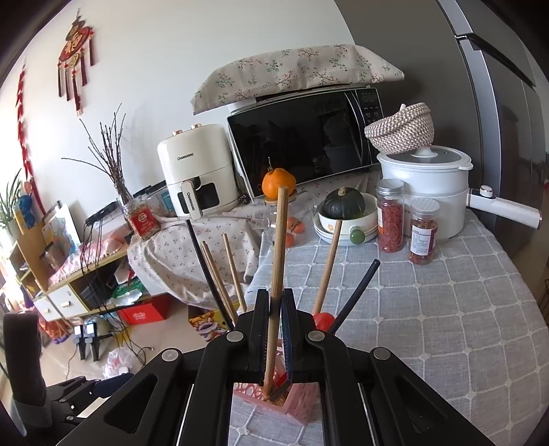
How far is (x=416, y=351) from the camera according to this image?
213 millimetres

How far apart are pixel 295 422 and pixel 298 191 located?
0.540 meters

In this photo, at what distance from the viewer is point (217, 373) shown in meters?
0.054

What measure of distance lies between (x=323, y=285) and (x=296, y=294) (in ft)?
0.782

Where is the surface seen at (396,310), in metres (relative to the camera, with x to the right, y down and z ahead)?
(0.191, 0.110, 0.284)

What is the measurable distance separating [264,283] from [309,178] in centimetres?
32.2

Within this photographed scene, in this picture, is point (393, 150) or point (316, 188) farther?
point (316, 188)

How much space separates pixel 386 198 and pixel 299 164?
0.920 ft

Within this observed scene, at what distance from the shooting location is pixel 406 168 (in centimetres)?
32.7

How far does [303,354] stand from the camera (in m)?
0.069

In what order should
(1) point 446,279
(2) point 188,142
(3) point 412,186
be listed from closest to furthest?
1. (1) point 446,279
2. (3) point 412,186
3. (2) point 188,142

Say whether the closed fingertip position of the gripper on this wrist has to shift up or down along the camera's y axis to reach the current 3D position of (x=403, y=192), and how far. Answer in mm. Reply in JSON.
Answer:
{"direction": "up", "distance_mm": 127}

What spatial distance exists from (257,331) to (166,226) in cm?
70.0

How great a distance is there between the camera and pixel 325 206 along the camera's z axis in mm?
479

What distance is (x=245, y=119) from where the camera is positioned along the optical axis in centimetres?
46.9

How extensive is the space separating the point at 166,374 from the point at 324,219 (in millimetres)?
441

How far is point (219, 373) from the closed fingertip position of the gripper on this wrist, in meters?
0.077

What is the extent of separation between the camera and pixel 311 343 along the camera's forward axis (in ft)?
0.230

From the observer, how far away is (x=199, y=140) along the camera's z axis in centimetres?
53.7

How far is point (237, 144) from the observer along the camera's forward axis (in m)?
0.498

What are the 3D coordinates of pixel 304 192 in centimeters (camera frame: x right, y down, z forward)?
(8.1, -13.9, 58.8)

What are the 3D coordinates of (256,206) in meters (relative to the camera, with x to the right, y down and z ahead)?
(-0.058, -0.104, 0.616)

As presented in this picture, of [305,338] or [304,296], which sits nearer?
[305,338]

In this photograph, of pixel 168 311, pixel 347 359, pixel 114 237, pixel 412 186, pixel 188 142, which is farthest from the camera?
pixel 168 311

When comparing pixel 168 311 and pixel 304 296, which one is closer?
pixel 304 296

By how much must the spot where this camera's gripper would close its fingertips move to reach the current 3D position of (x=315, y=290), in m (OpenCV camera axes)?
(0.071, 0.055, 0.251)

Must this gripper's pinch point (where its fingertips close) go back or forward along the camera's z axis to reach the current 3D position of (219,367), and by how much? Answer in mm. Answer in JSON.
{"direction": "back", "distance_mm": 72}
